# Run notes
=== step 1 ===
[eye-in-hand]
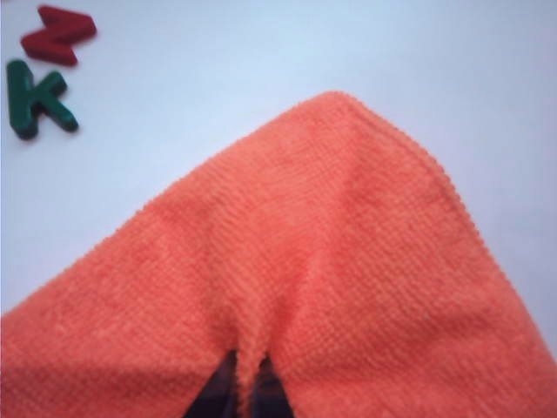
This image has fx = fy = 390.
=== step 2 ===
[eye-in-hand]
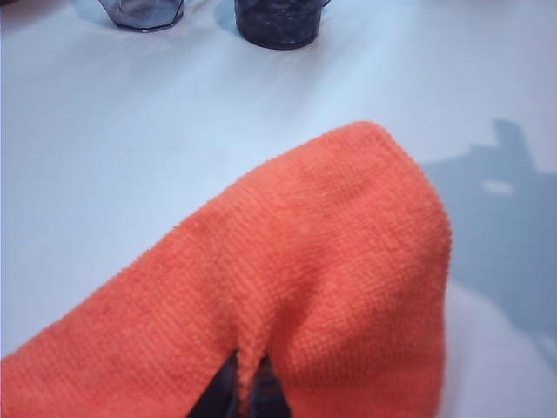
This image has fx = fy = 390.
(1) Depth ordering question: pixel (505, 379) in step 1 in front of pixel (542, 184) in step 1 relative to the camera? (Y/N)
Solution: Y
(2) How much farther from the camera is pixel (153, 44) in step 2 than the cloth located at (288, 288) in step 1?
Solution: 0.210 m
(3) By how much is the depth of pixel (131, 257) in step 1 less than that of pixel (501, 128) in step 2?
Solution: 0.178 m
